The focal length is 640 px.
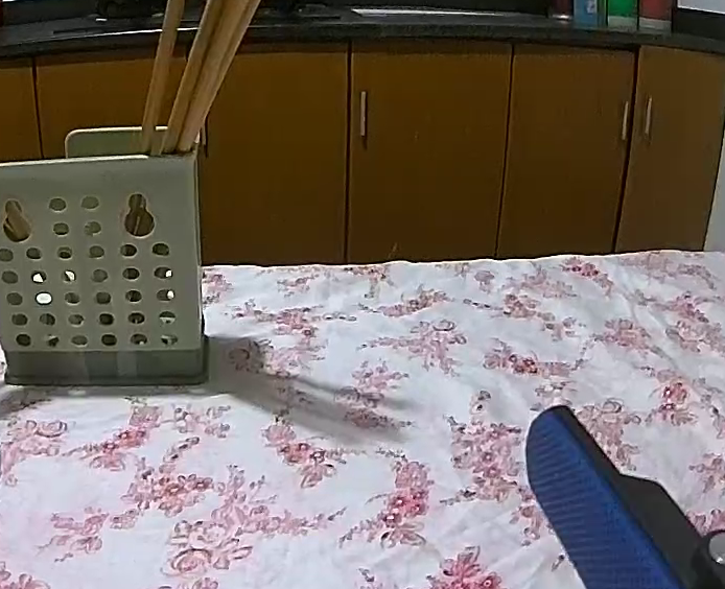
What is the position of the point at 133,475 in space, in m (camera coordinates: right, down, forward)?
(-0.112, 0.093, 0.300)

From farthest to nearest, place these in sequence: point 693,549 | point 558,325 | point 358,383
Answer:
point 558,325 → point 358,383 → point 693,549

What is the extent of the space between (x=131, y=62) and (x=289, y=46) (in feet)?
1.228

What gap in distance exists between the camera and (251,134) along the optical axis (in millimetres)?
1478

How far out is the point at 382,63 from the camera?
1.458 meters

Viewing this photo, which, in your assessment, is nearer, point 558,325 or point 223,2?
point 223,2

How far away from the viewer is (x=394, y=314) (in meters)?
0.470

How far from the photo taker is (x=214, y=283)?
0.494 metres

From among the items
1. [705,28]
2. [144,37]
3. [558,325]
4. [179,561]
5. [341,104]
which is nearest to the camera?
[179,561]

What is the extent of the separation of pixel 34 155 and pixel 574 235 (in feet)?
4.790

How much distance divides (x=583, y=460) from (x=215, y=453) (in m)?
0.252

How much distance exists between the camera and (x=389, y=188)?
1604 millimetres

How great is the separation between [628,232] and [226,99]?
1.202 meters

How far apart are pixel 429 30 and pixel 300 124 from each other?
39.0 centimetres

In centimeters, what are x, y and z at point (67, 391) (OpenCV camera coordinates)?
(-17.6, 6.2, 35.7)

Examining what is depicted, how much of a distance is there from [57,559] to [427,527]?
0.167m

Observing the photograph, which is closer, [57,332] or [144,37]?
[57,332]

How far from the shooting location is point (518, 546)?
0.273 m

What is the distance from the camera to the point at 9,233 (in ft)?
1.032

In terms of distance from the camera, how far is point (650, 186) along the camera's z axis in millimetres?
1733

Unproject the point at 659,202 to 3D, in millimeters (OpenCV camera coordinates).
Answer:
(898, -255, 1765)

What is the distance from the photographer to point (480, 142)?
158.7cm

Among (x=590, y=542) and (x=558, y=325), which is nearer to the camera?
(x=590, y=542)
